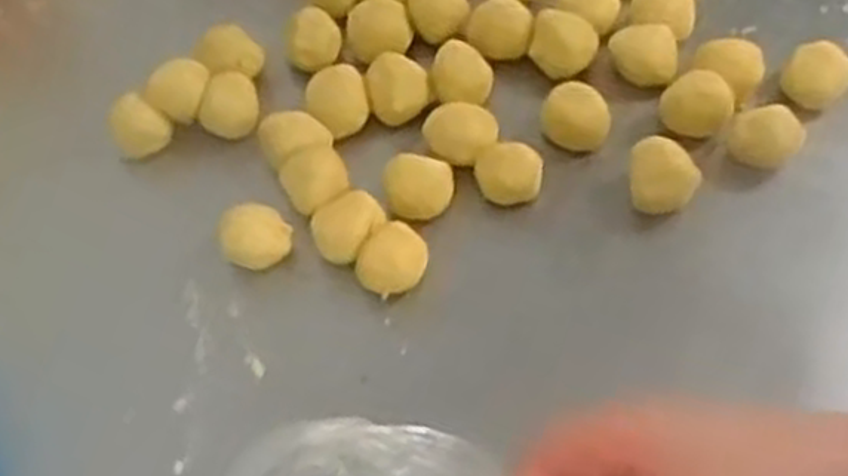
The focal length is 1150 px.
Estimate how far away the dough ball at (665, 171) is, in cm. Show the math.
Edges: (660, 135), (660, 216)
True span ~ 4.9 cm
Span in the image = 216 - 135 = 81 px
Distance from the camera = focal length * true span / span in the image = 1150 * 4.9 / 81 = 69.6 cm
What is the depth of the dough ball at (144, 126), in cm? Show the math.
Edges: (112, 104), (160, 152)
True span ~ 4.3 cm
Span in the image = sqrt((160 - 112)**2 + (152 - 104)**2) = 68 px
Distance from the camera = focal length * true span / span in the image = 1150 * 4.3 / 68 = 72.7 cm
